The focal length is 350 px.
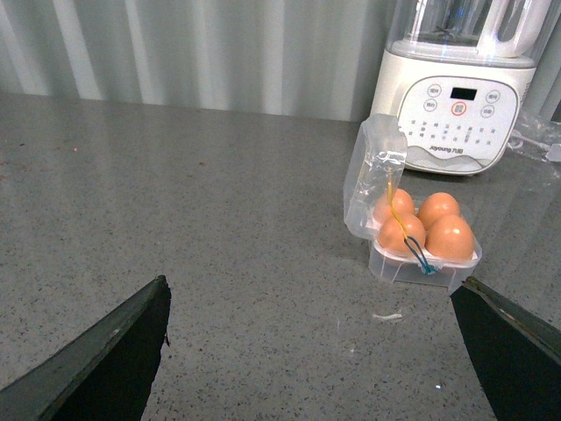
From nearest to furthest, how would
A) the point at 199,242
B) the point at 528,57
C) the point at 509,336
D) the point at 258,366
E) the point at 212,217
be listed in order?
the point at 509,336, the point at 258,366, the point at 199,242, the point at 212,217, the point at 528,57

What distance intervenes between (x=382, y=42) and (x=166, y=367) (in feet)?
2.252

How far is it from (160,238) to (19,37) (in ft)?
2.310

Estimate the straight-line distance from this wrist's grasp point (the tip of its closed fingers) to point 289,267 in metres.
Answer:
0.246

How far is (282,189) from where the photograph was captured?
0.486 m

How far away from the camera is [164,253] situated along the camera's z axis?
0.357m

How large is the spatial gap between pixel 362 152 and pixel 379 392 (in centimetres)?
18.8

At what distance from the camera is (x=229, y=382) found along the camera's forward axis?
0.242 metres

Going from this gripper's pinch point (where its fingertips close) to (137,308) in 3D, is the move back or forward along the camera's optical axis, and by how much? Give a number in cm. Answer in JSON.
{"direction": "back", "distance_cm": 1.9}

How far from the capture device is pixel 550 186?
543mm

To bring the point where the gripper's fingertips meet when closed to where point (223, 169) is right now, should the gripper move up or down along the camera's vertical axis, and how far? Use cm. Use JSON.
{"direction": "up", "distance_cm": 9.1}

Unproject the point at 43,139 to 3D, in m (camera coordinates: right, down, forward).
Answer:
(-0.407, -0.131, 0.596)

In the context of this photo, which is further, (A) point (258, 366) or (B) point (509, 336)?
(A) point (258, 366)

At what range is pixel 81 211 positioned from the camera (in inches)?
16.32

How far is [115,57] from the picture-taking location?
29.57 inches

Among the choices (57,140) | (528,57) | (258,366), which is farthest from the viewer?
(57,140)

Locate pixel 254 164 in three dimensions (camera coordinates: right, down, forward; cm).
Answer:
(-4.0, -8.1, 55.1)

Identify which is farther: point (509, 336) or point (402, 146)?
point (402, 146)

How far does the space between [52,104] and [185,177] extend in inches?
19.70

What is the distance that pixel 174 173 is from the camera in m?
0.513

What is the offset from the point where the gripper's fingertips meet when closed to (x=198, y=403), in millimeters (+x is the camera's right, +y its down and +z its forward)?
(-62, 102, 127)

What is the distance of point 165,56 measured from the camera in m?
0.740

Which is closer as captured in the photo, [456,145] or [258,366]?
[258,366]

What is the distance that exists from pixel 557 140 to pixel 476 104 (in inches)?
12.72

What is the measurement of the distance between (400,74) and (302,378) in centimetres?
42.6

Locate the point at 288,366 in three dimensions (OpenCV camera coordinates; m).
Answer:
(0.006, 0.110, 0.255)

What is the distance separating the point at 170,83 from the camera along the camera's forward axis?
770mm
